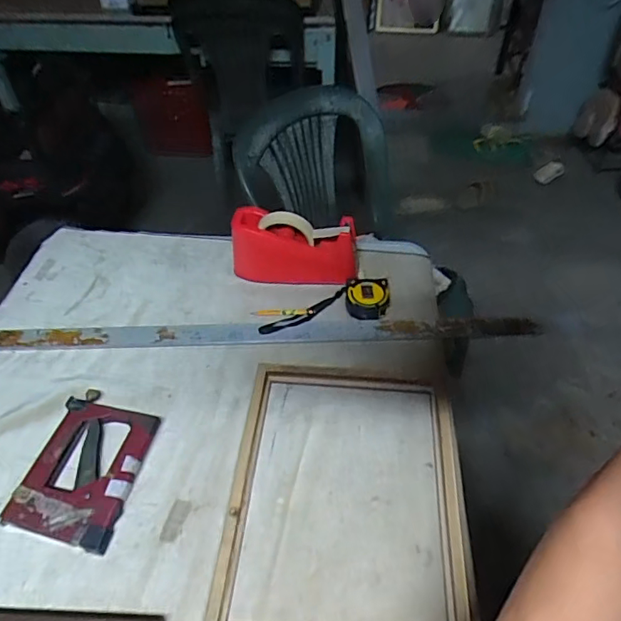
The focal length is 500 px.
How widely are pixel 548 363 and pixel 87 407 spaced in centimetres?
133.8

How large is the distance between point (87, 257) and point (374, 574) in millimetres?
688

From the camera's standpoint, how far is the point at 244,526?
0.569 m

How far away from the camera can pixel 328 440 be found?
0.645m

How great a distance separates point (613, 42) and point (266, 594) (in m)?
2.701

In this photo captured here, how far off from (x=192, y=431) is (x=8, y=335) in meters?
0.339

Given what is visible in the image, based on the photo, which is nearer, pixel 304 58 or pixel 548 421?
pixel 548 421

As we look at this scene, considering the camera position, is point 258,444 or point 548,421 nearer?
point 258,444

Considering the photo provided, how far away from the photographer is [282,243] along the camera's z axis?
80.0cm

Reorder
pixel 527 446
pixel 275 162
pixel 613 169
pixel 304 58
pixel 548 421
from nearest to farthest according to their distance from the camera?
pixel 275 162
pixel 527 446
pixel 548 421
pixel 304 58
pixel 613 169

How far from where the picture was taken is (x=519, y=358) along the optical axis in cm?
147.4

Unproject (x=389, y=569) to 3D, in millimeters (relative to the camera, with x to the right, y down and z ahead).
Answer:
(85, 281, 541)

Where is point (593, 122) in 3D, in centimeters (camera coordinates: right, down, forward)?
(136.8, -91.0, 241.7)

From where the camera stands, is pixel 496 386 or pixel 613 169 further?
pixel 613 169

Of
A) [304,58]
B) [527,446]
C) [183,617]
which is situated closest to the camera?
[183,617]

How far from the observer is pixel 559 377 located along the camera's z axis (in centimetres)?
153.8

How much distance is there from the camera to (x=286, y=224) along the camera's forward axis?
78.6 cm

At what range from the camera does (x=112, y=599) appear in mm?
526

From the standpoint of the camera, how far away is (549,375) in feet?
4.980

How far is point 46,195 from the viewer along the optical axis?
5.178 feet

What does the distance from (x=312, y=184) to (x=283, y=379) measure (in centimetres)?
79.9

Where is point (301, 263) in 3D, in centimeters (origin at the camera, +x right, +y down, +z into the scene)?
(-1.5, -7.8, 82.0)

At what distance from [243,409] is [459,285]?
83.9cm
